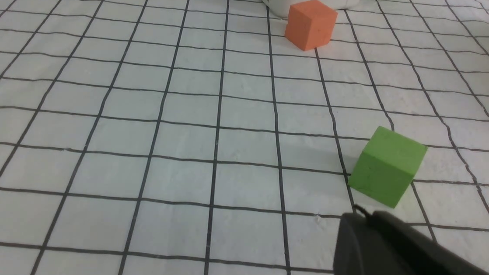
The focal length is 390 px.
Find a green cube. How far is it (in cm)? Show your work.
Location: (385, 166)
Edge pixels: (371, 197), (402, 135)
Size in the image = sqrt((402 - 371)^2 + (197 - 135)^2) = 69 px
True size ≈ 4.9 cm
Depth = focal length * true size / size in the image = 390 * 4.9 / 69 = 27.7 cm
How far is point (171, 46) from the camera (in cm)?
41.2
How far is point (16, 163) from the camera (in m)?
0.281
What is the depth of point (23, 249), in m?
0.231
